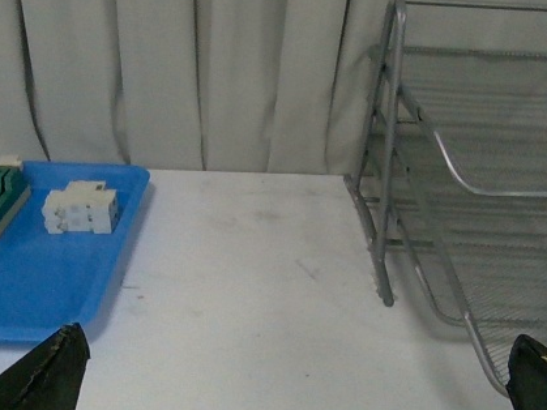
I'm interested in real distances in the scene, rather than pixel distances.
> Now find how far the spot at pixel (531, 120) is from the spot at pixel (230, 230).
I get 42.8 cm.
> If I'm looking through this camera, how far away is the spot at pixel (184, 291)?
It's roughly 51.4 cm from the lens.
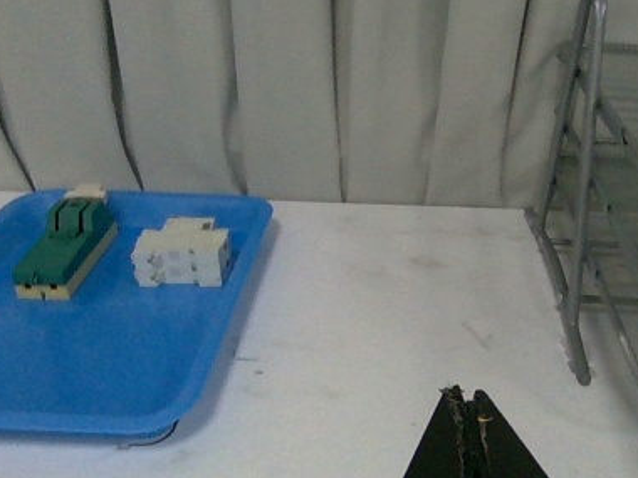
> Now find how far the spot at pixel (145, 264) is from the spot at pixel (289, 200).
I get 19.2 cm.
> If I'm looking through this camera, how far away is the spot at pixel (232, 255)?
It's roughly 64.5 cm from the lens.
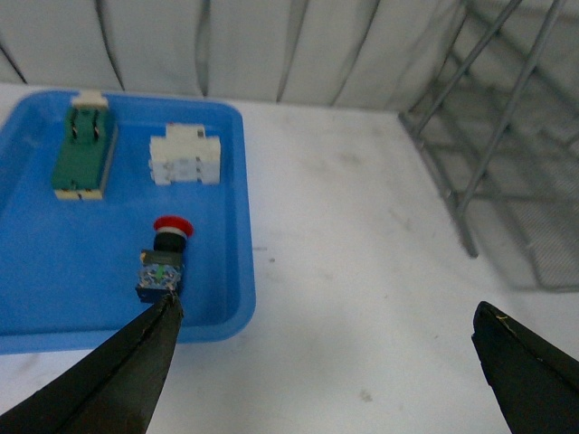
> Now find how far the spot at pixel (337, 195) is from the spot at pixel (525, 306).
I get 24.3 cm.
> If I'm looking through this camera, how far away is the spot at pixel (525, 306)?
It's roughly 39.5 cm from the lens.
